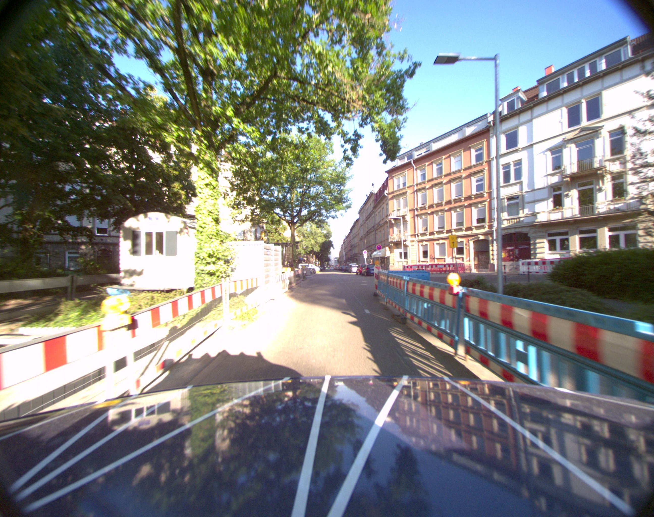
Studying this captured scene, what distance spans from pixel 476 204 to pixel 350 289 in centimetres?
2044

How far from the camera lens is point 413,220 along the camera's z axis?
31.2 m

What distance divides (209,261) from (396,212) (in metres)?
31.6

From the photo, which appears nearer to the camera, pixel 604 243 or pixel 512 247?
pixel 604 243

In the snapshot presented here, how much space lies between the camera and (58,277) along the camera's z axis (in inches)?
363

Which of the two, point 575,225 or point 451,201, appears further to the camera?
point 451,201

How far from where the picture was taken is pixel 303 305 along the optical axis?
8.74m

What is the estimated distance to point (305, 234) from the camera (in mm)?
58250

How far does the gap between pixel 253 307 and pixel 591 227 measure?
1030 inches

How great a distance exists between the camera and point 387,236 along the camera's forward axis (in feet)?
119

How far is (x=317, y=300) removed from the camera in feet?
32.2

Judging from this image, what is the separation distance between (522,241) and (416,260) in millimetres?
11682

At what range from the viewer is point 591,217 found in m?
17.7

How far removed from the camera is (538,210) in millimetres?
20753

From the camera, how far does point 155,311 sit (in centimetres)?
591

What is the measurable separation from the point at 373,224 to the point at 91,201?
135 ft

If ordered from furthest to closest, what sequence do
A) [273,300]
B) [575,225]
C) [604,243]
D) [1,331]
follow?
[575,225] > [604,243] > [273,300] > [1,331]

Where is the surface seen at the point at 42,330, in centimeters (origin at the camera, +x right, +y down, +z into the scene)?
(-638, 154, 512)

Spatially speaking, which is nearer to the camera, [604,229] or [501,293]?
[501,293]

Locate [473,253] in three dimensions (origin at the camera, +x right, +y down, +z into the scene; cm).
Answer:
(1599, -81, 2535)

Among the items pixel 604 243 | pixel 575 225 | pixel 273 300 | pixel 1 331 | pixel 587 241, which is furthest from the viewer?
pixel 587 241

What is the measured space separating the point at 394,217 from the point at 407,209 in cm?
192

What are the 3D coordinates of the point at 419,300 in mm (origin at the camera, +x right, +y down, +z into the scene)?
(1901, 814, 4764)
